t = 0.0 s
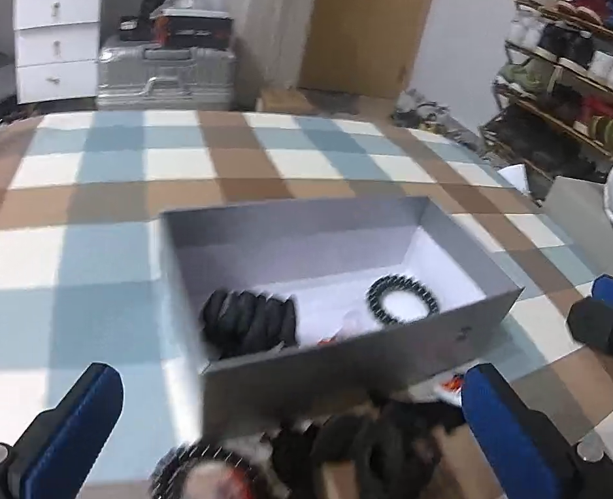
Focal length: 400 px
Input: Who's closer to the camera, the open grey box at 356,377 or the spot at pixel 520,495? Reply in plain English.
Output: The spot at pixel 520,495 is the nearer one.
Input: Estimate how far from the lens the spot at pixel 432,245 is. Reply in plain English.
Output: 27.6 cm, roughly.
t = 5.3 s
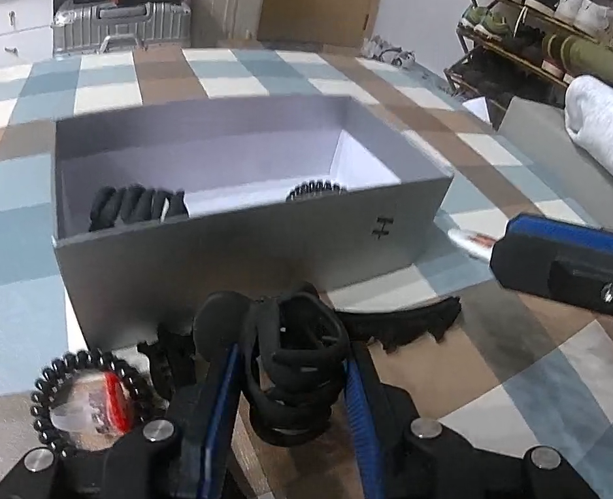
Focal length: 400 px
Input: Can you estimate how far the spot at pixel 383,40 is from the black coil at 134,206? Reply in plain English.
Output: It comes to 240.1 cm.
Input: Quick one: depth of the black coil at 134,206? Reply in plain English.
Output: Around 15.9 cm.
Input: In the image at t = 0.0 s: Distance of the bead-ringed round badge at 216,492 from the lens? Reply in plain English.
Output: About 14.8 cm.
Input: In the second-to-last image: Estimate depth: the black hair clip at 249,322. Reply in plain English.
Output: Its depth is about 17.6 cm.
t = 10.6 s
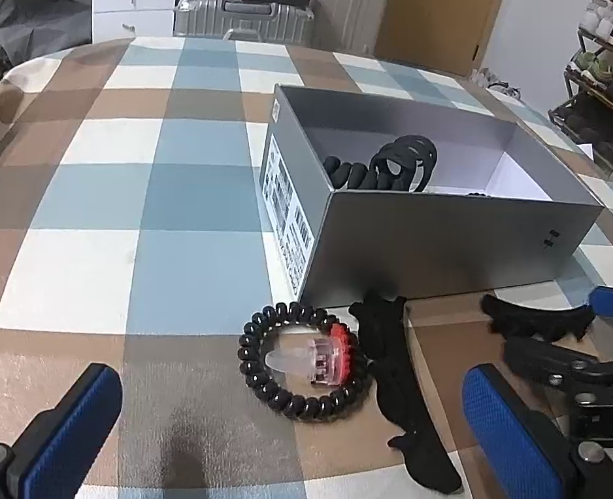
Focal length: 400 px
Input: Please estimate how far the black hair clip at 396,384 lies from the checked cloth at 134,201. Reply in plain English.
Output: I'd say 16.4 cm.
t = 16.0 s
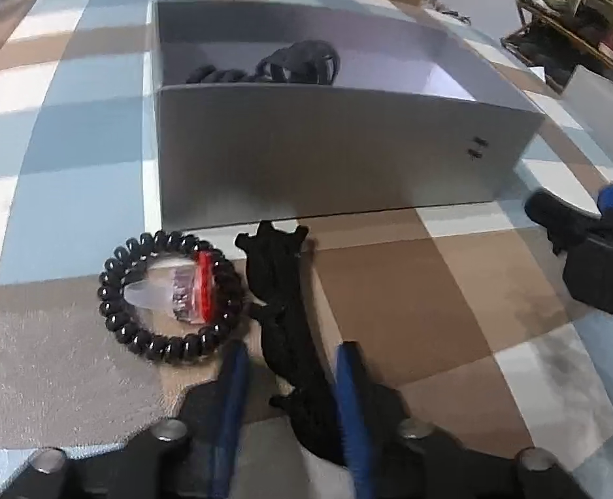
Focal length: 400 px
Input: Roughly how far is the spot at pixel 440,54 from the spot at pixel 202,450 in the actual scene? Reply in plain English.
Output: Around 26.0 cm, point to point.
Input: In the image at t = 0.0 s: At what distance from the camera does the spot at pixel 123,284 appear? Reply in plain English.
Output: 23.2 cm or so.
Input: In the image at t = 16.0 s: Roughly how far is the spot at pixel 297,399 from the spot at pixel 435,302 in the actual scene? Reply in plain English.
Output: ~7.7 cm
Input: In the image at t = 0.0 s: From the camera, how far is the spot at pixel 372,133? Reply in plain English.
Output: About 53.9 cm.
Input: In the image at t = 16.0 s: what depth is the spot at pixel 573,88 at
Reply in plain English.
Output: I'd say 40.7 cm.
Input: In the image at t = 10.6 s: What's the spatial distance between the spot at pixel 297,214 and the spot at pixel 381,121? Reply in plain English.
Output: I get 10.1 cm.
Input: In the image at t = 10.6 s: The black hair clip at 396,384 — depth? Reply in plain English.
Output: Its depth is about 14.9 cm.
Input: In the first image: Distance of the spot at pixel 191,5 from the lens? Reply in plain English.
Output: It's roughly 137.6 cm from the lens.
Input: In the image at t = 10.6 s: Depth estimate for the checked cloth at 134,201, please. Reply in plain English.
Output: Depth: 20.9 cm.
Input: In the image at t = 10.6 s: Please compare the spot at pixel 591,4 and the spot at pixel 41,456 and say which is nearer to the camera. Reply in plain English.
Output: The spot at pixel 41,456, by the look of it.
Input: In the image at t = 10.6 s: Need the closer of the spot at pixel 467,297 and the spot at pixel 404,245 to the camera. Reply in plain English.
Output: Looks like the spot at pixel 404,245.
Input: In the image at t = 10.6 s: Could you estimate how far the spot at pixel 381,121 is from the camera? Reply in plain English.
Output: The camera is 23.1 cm from the spot at pixel 381,121.
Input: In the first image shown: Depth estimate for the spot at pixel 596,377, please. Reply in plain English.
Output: 25.1 cm or so.
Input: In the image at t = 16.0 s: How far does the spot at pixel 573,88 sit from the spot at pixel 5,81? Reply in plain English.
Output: Around 59.7 cm, point to point.
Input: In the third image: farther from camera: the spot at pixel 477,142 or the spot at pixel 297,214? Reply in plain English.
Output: Farther: the spot at pixel 477,142
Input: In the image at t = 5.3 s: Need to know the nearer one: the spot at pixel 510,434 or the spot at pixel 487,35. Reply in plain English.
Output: That's the spot at pixel 510,434.
